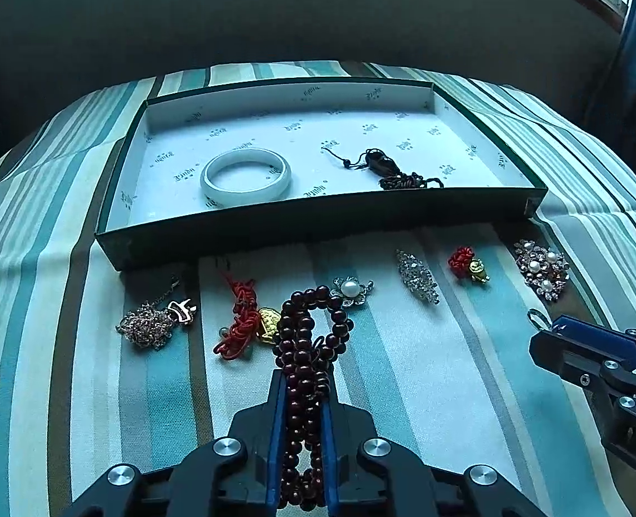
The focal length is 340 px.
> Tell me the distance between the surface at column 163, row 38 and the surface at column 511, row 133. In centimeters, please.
70.5 cm
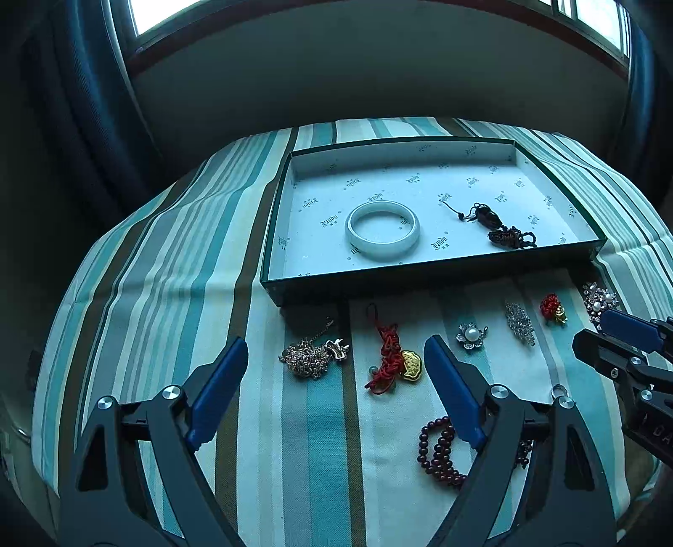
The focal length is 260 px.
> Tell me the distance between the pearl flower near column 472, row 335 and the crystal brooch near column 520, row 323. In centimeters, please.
4.3 cm
